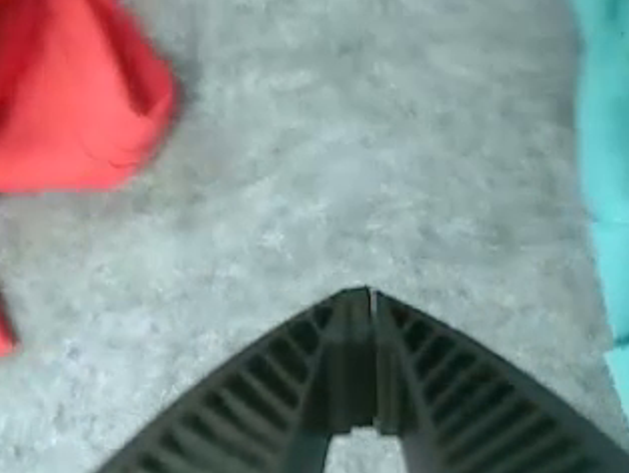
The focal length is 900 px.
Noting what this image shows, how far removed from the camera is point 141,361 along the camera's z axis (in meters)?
0.269

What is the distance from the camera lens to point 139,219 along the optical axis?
0.262 meters

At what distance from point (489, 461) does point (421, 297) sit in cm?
15.6

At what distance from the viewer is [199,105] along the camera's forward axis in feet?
0.830

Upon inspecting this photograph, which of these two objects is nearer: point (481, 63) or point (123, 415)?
point (481, 63)

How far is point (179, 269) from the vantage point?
0.262 meters

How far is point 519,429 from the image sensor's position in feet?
0.327

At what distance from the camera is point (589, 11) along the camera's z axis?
0.207 meters

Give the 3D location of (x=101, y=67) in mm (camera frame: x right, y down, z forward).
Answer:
(-55, -44, 239)

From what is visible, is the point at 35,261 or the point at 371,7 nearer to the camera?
the point at 371,7

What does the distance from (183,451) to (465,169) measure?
158 millimetres

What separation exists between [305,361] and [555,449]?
3.5 centimetres

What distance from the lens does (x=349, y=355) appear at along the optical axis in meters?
0.122

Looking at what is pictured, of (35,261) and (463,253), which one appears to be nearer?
(463,253)

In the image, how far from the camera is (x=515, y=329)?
24.8 centimetres

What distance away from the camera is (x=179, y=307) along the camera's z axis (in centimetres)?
26.4

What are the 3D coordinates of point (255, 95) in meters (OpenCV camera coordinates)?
(-0.016, -0.039, 0.250)

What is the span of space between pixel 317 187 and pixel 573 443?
161mm

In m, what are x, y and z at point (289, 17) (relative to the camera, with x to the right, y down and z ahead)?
(-0.007, -0.060, 0.244)

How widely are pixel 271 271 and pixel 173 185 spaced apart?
0.036 m

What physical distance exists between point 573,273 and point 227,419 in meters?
0.159
